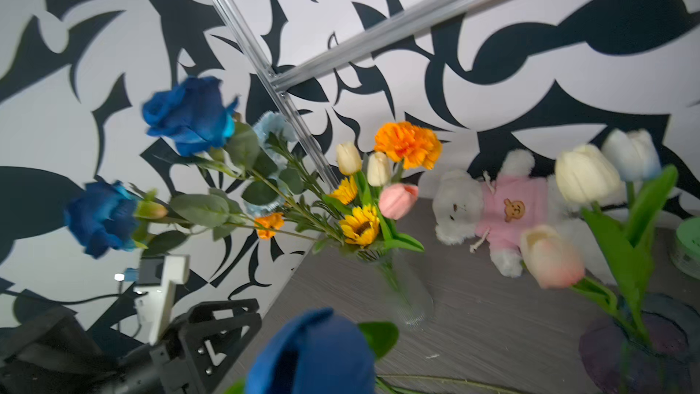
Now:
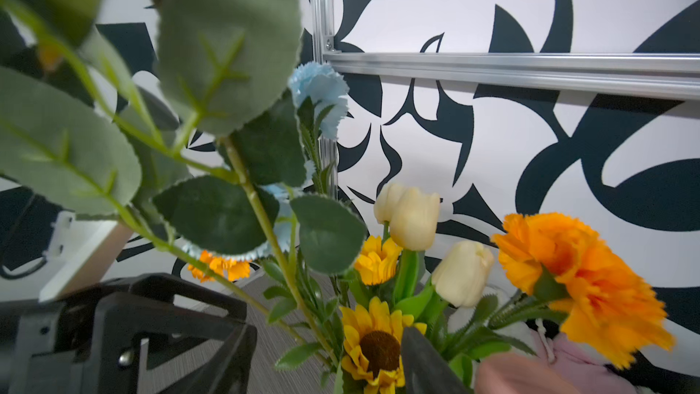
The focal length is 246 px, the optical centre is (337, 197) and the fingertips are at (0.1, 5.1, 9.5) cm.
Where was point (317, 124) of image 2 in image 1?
[281, 139]
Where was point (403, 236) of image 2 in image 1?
[344, 169]
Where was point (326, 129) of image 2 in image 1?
[289, 137]
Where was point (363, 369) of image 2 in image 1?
[357, 239]
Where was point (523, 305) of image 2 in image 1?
[399, 167]
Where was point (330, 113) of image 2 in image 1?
[283, 132]
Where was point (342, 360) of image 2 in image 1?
[345, 239]
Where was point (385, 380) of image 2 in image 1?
[366, 236]
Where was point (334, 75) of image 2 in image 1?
[277, 117]
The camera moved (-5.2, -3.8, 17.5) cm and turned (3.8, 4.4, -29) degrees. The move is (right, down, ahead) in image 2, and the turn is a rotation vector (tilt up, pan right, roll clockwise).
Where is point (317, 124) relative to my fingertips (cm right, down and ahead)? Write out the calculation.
Same point in image 1: (281, 139)
Lens distortion: small, but non-square pixels can throw off triangulation
Depth: about 17.5 cm
Right of the camera: about -1.4 cm
Down from the camera: about -4.8 cm
Offset = (right, down, depth) - fingertips = (-1.4, -4.8, 17.5) - (0.1, 5.1, 9.5) = (-1.5, -9.9, 8.0) cm
Is that point where the fingertips would close? no
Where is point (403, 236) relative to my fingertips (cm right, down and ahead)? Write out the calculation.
Same point in image 1: (344, 169)
Lens distortion: small
With the camera's turn undone = (344, 169) rotated by (-3.8, -4.4, 29) degrees = (334, 187)
Shift in x = 334 - 403 = -69 px
Pixels from centre = 334 - 337 = -3 px
Depth = (focal length * move right - pixels from centre * move ahead) / shift = (246 * (-5.2) - (-3) * 17.5) / (-69) = (-1279.2 - (-52.5)) / (-69) = -1226.7 / (-69) = 17.8 cm
Right of the camera = (x - centre x) * depth / focal length = (403 - 337) * 17.8 / 246 = 4.8 cm
Down from the camera = (y - centre y) * depth / focal length = (236 - 197) * 17.8 / 246 = 2.8 cm
Offset = (right, down, depth) - fingertips = (4.8, 2.8, 17.8) - (0.1, 5.1, 9.5) = (4.7, -2.3, 8.3) cm
Is that point where the fingertips would close? no
